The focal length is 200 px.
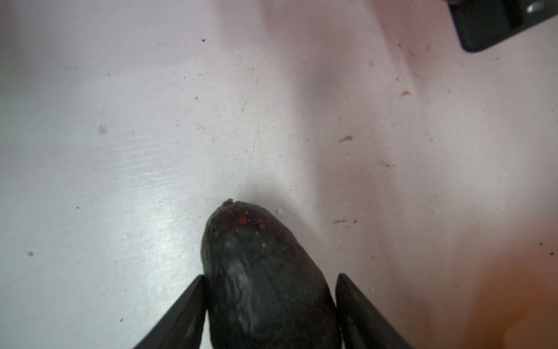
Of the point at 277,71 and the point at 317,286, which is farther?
the point at 277,71

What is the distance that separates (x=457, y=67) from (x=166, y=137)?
233 mm

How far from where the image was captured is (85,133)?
0.387 feet

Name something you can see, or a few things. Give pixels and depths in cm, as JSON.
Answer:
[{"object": "table", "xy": [150, 121], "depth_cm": 12.4}, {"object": "avocado", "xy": [250, 241], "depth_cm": 7.7}]

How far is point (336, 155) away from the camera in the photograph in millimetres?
137

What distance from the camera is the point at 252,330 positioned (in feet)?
0.218

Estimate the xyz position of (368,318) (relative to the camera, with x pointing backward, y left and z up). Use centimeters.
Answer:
(-6.6, -3.3, -4.6)

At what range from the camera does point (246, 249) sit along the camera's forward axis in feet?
0.248

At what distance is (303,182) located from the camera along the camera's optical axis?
0.131 meters

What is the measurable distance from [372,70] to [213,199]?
0.483 feet

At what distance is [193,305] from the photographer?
7.7 centimetres

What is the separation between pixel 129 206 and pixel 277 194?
90mm

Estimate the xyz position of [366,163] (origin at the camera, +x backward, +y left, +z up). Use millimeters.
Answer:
(-139, -67, 6)

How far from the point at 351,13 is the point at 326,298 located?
0.186 metres

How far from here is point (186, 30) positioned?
13.4cm

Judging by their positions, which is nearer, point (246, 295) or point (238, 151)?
point (246, 295)

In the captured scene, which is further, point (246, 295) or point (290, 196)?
point (290, 196)

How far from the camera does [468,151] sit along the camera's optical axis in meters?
0.153
